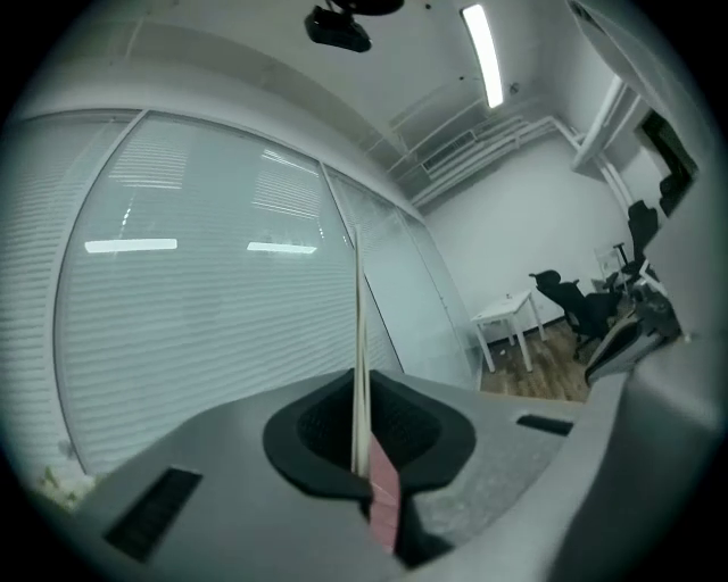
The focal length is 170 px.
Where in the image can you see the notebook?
(358,341)

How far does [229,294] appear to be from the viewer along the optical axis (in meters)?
0.39

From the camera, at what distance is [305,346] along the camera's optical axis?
49.3cm

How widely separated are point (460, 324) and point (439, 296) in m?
0.58

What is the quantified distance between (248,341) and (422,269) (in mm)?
1455

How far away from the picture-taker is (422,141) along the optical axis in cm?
233.8

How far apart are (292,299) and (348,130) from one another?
8.767 ft

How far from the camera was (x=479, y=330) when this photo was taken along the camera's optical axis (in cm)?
180.1

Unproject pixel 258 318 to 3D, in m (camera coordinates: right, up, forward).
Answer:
(-0.283, -0.080, 0.422)

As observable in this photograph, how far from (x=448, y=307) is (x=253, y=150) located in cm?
198.6

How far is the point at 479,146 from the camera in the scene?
2159mm

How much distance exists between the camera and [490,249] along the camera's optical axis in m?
2.42

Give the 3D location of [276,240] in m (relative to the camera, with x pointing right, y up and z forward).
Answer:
(-0.295, 0.170, 0.544)

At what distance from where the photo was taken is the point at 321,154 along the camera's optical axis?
3.255ft

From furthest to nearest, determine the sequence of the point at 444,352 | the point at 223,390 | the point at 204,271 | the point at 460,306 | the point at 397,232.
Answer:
the point at 460,306, the point at 397,232, the point at 444,352, the point at 204,271, the point at 223,390

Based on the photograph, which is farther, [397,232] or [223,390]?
[397,232]

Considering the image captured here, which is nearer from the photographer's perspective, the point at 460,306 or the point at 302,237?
the point at 302,237

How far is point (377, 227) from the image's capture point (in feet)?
3.78
